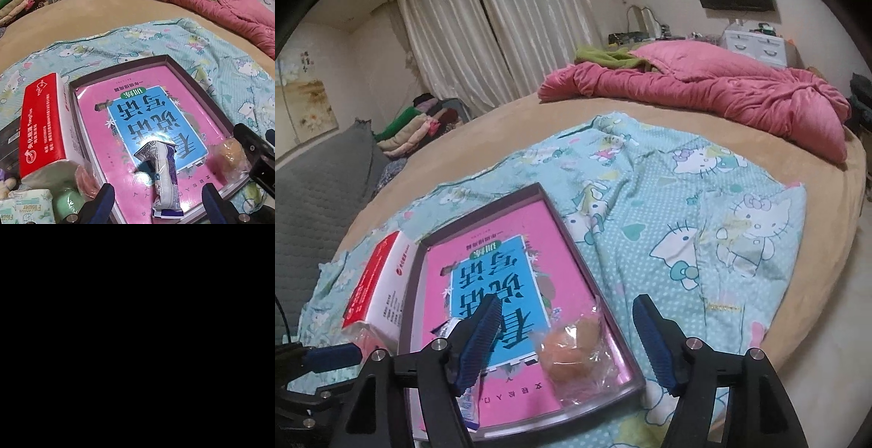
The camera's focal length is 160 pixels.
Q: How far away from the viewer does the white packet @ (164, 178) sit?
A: 17.1 cm from the camera.
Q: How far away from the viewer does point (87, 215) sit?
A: 7.4 cm from the camera.
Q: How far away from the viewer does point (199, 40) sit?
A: 45.0 cm from the camera.
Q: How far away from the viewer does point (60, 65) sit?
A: 40.4 cm from the camera.
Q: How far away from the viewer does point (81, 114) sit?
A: 27.7 cm from the camera.
